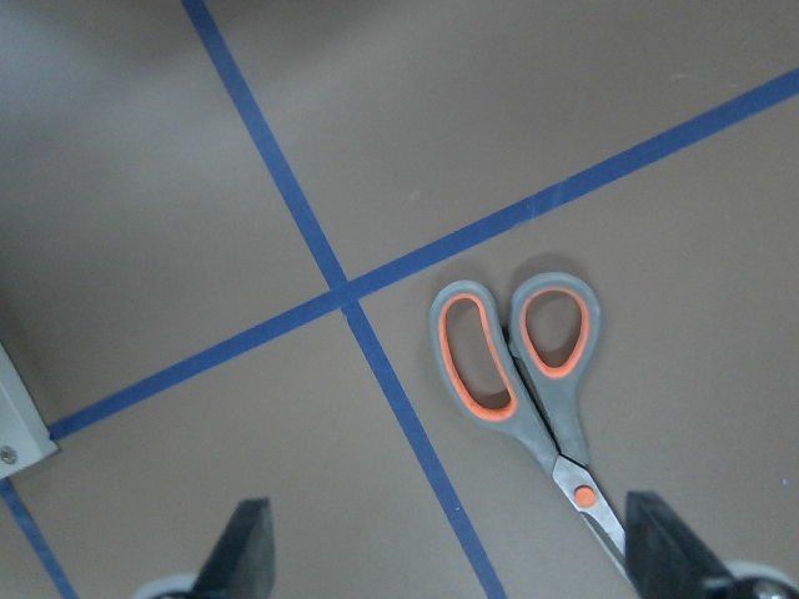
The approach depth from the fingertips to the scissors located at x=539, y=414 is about 12.1 cm.
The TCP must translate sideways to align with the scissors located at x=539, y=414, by 5.4 cm to the right.
